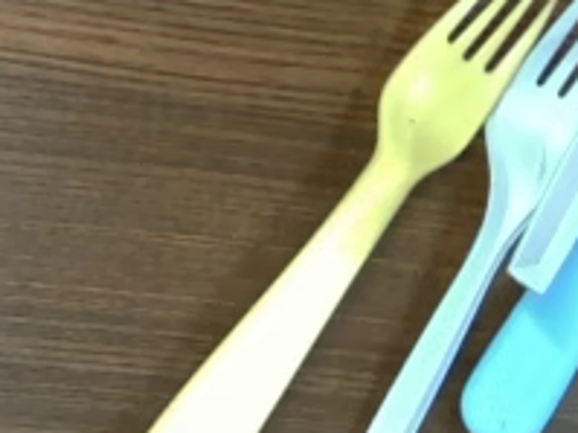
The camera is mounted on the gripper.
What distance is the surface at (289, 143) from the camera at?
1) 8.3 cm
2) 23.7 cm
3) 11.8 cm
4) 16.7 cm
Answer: 2
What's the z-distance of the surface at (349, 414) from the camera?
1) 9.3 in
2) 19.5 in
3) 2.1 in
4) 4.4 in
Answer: 1
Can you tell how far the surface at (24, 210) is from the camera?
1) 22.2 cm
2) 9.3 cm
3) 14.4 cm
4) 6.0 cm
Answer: 1
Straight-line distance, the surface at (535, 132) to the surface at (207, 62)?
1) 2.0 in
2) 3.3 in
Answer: 2
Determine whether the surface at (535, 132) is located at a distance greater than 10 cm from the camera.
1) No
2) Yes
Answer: 2
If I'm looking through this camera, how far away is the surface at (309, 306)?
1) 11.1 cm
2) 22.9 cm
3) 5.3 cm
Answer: 2
